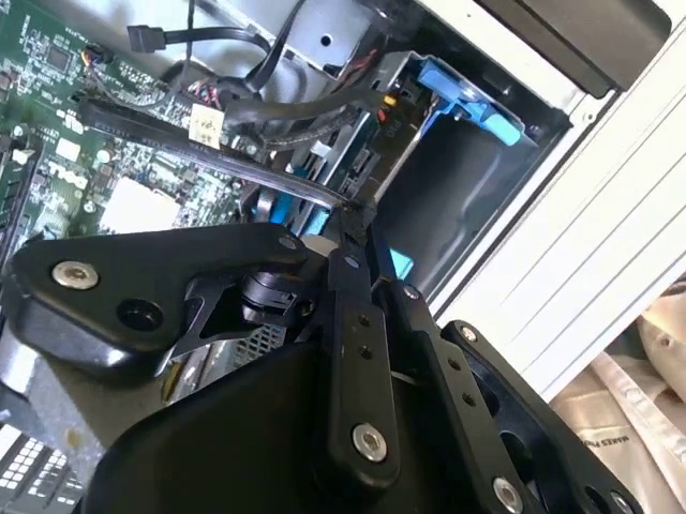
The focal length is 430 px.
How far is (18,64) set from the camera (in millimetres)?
267

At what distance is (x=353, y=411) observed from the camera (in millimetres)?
68

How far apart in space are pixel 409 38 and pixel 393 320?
0.408 feet

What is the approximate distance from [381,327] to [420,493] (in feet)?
0.115

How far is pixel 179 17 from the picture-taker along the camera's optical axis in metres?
0.272

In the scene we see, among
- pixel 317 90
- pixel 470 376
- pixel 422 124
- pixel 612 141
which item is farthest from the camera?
pixel 612 141

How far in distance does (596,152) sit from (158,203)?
343mm

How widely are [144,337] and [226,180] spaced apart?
0.257m

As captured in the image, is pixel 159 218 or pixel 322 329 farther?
pixel 159 218

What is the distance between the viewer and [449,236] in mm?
215

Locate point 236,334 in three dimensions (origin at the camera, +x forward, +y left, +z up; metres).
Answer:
(0.102, 0.025, -0.019)

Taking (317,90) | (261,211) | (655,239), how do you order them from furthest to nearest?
1. (655,239)
2. (317,90)
3. (261,211)

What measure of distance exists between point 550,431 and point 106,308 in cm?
8.8

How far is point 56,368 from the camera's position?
0.210 ft

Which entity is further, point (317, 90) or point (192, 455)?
point (317, 90)

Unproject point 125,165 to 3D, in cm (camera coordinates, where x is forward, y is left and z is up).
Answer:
(29.8, 15.2, 6.4)

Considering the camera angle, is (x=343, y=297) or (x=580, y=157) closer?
(x=343, y=297)

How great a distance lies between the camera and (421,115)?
6.56 inches

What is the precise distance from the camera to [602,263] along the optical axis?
388 mm

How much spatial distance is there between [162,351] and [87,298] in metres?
0.014

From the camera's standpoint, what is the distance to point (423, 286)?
21.0 centimetres

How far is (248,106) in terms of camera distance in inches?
5.23

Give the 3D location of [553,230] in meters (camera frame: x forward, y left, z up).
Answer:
(0.368, -0.185, 0.022)
